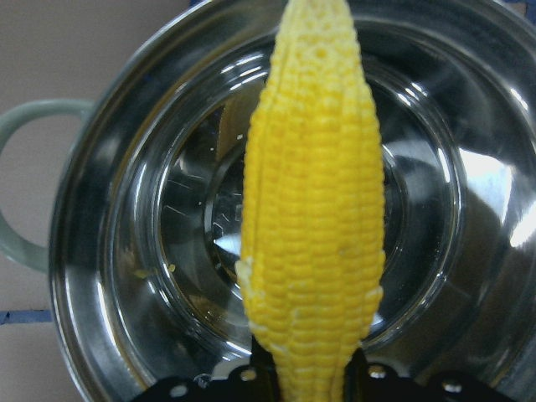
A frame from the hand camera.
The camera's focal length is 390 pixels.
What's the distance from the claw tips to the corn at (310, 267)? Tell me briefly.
My estimate: 6.0 centimetres.
